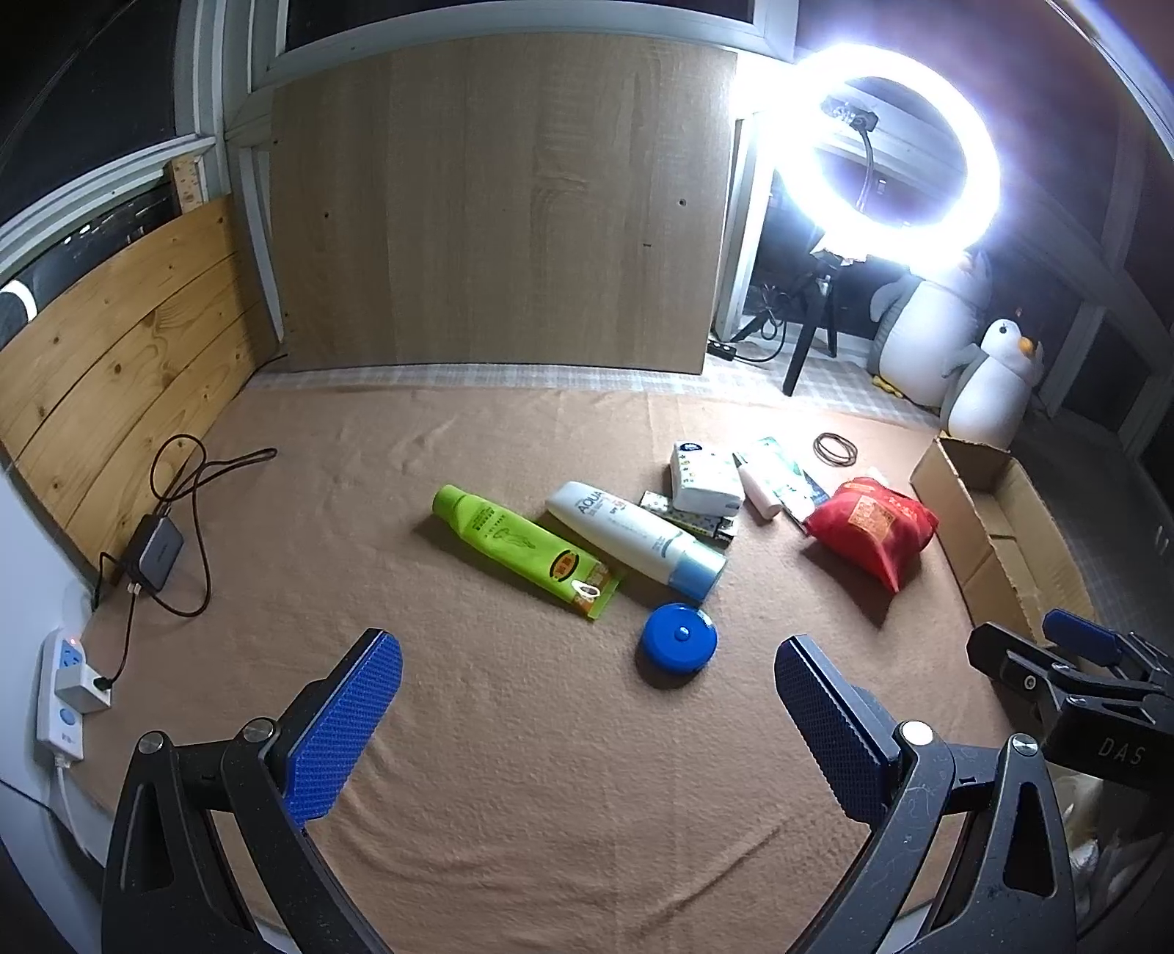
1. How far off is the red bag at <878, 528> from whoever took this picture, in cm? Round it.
32 cm.
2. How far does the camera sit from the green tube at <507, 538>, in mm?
332 mm.
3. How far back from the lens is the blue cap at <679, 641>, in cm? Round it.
28 cm.
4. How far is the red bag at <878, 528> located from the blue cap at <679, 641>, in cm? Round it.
19 cm.
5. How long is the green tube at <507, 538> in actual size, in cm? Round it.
15 cm.
